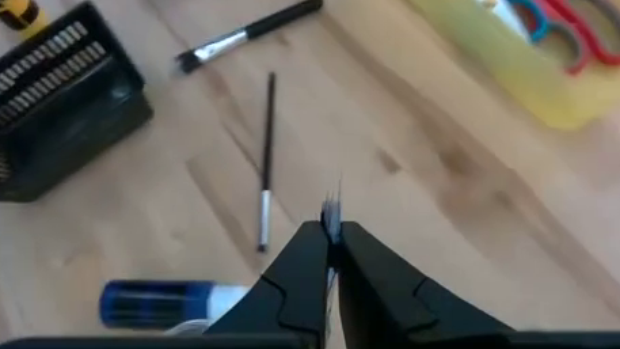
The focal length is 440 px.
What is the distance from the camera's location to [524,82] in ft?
1.02

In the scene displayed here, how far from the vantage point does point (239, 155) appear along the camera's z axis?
351 millimetres

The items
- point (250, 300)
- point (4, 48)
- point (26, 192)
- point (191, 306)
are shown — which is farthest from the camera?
point (4, 48)

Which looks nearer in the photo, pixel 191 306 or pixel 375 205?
pixel 191 306

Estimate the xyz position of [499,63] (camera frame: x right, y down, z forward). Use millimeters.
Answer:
(138, -81, 323)

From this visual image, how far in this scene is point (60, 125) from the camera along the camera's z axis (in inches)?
15.10

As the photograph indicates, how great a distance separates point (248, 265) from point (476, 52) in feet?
0.77

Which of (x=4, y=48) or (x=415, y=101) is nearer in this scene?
(x=415, y=101)

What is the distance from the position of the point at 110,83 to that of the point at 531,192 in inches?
13.97

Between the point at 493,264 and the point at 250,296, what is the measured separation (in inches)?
10.45

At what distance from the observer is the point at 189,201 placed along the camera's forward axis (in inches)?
13.52

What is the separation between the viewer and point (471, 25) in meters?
0.33

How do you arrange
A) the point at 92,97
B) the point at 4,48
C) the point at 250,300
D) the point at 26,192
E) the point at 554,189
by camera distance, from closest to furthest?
the point at 250,300
the point at 554,189
the point at 26,192
the point at 92,97
the point at 4,48

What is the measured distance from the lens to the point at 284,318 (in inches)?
2.45

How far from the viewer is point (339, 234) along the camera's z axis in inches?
3.96

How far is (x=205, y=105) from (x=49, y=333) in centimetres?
21.2

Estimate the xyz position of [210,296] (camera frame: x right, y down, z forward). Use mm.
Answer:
(-65, 80, 287)

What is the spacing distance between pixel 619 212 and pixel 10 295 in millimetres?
447

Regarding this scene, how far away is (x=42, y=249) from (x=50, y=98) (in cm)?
13.8

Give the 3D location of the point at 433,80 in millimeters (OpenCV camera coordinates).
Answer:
(96, -73, 348)

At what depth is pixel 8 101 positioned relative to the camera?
0.37m

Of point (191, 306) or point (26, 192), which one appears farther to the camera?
point (26, 192)

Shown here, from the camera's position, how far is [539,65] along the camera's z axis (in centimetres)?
28.8
